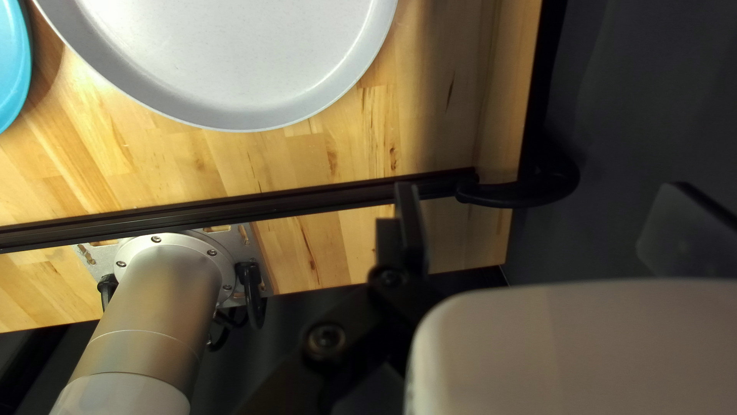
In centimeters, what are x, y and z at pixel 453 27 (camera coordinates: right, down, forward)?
(7.2, -14.3, 32.6)

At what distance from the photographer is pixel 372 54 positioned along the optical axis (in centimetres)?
31.4

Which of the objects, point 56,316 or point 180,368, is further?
point 56,316

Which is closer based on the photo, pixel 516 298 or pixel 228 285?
pixel 516 298

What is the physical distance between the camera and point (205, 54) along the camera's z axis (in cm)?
32.1

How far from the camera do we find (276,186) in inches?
16.02

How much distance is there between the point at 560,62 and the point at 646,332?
1.171 ft

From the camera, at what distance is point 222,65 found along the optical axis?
327 millimetres

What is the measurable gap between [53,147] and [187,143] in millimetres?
116

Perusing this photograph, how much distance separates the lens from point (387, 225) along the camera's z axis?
131mm

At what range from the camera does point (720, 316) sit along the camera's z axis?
71 millimetres

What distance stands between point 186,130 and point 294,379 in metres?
0.328

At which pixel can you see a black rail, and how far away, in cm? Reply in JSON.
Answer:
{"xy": [230, 211], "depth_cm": 40.2}

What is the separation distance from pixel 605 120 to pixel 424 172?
172 mm

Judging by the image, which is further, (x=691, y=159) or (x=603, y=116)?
(x=603, y=116)

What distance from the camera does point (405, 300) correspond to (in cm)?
9.6

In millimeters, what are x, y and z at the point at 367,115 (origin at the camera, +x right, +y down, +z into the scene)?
(3, -82, 367)

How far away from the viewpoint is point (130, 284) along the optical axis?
0.382 meters
